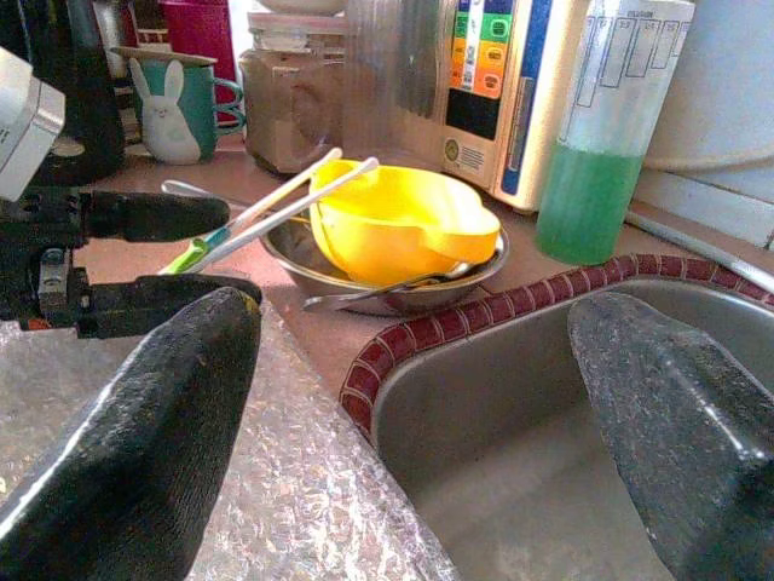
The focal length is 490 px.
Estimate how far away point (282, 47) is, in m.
0.423
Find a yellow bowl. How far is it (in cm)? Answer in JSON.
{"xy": [396, 224], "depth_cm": 26.1}
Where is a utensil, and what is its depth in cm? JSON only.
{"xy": [331, 301], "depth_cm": 28.1}
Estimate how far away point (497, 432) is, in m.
0.357
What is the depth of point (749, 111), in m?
0.400
